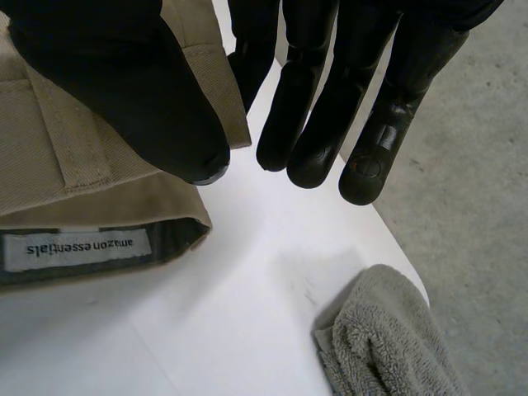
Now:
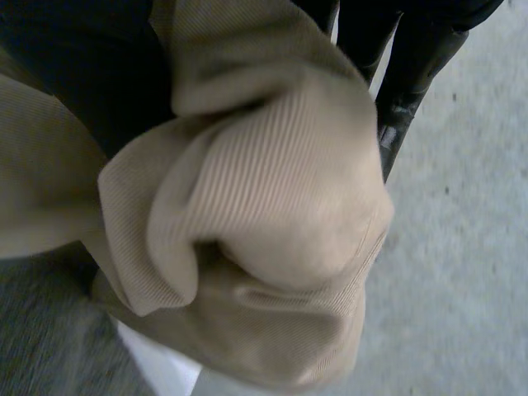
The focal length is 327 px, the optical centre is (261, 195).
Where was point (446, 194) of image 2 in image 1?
out of view
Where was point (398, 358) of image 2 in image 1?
out of view
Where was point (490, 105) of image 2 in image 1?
out of view
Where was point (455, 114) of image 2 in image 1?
out of view
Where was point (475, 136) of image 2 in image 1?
out of view
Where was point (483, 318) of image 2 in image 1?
out of view
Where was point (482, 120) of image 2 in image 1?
out of view
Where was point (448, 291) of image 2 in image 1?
out of view
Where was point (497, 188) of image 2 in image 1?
out of view
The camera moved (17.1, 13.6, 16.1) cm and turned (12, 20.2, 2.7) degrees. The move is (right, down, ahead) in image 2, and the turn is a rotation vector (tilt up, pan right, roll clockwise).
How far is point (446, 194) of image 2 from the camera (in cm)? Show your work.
In image 1: out of view, so can't triangulate
Depth: about 47.3 cm
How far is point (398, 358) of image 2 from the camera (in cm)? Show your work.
In image 1: out of view, so can't triangulate
Depth: about 50.5 cm
